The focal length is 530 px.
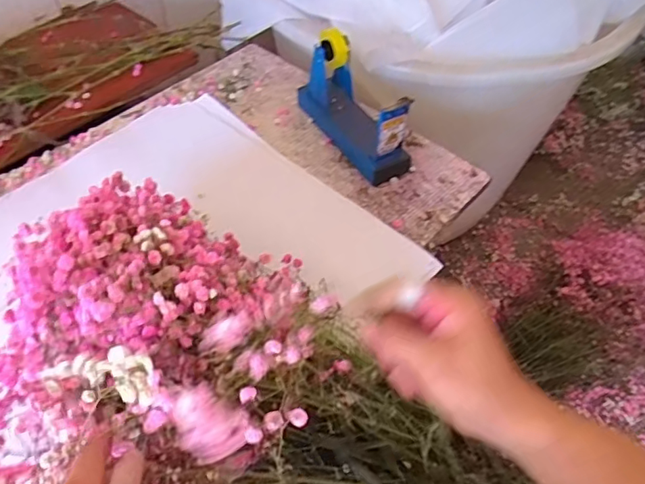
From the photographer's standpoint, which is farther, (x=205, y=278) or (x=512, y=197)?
(x=512, y=197)

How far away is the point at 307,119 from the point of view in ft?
2.644

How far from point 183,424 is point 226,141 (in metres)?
0.483

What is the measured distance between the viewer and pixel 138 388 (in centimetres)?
34.2

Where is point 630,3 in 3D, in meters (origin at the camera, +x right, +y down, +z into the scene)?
(0.536, -0.416, 0.927)

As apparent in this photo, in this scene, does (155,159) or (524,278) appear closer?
(155,159)

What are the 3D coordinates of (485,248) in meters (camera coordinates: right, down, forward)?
(0.450, 0.018, 1.470)

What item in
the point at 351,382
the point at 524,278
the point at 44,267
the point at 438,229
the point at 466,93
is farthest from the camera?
the point at 524,278

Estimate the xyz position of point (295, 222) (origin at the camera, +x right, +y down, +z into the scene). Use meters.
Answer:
(-0.036, -0.026, 0.692)

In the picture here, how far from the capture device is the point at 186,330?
402 mm

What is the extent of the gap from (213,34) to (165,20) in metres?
0.285

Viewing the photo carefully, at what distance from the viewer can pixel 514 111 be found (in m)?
1.075

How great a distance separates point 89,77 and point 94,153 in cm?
17.1

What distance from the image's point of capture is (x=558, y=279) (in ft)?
4.172

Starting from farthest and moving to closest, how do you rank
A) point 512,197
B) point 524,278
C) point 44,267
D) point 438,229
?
point 512,197, point 524,278, point 438,229, point 44,267

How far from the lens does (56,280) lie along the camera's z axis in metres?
0.364

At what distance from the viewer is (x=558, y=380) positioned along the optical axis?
1.192 meters

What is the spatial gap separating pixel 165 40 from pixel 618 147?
1.569m

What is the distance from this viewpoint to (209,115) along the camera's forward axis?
780 mm

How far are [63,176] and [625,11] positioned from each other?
957mm

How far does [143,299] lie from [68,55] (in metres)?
0.610

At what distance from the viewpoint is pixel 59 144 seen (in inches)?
29.29
